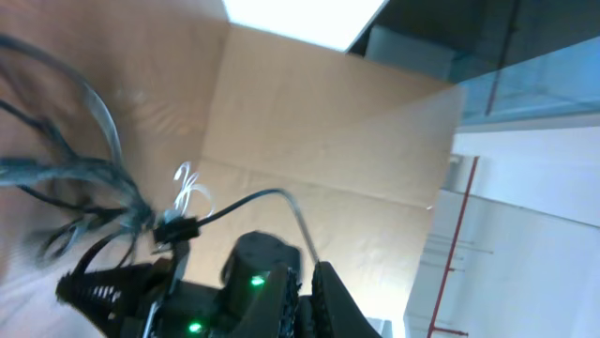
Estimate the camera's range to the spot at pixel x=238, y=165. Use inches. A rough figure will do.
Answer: 37 in
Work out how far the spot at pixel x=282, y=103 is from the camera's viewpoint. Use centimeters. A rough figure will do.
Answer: 93 cm
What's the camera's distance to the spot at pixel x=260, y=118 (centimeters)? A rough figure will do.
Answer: 93 cm
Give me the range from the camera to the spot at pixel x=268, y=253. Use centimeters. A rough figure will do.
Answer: 28 cm
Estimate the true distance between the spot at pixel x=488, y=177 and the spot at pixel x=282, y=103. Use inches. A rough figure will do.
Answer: 118 in
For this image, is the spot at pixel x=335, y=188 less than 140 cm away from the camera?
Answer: yes
